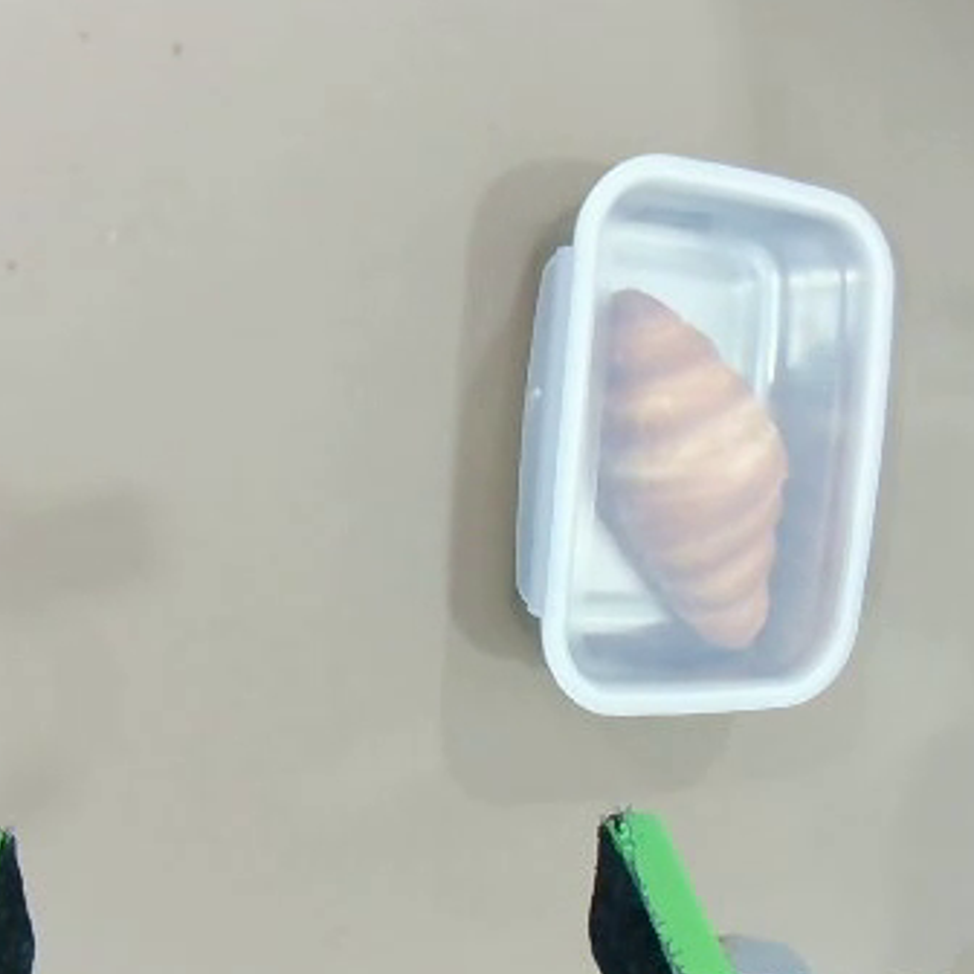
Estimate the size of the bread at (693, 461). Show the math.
Physical size ≈ 12.1 cm
Edge pixels: (689, 623), (697, 330)
Size in the image = √((697 - 689)² + (623 - 330)²) = 293 px
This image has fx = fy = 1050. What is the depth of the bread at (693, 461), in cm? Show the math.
Depth = focal length × physical size / size in the image = 1050 × 12.1 / 293 = 43.4 cm
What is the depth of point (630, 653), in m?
0.426
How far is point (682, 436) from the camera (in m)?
0.411
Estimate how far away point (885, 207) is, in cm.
41.4
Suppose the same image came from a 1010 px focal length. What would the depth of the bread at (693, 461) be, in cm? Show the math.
Depth = focal length × physical size / size in the image = 1010 × 12.1 / 293 = 41.7 cm
